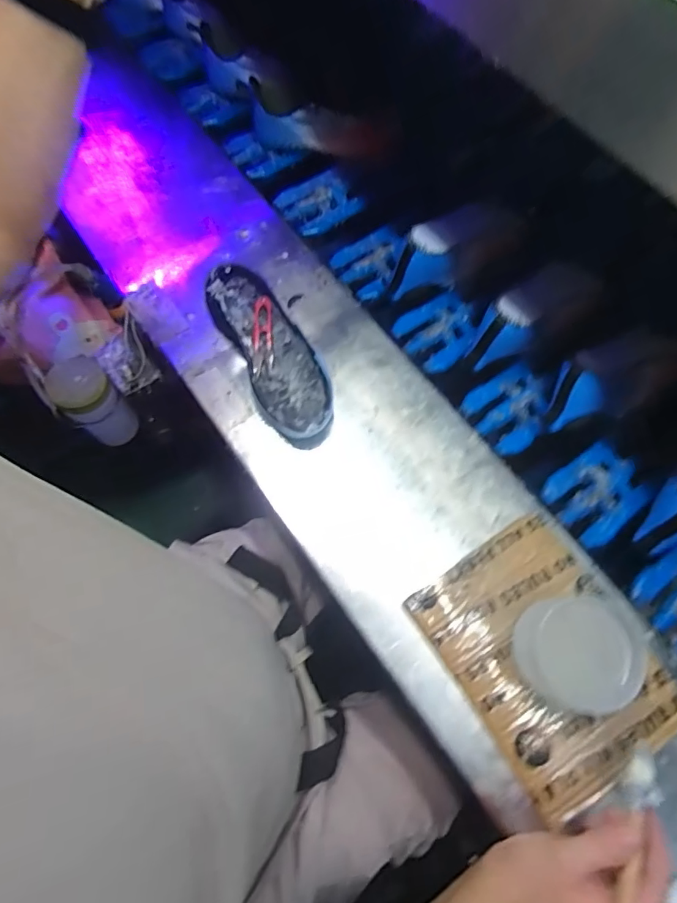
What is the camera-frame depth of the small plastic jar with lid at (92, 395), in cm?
68.8
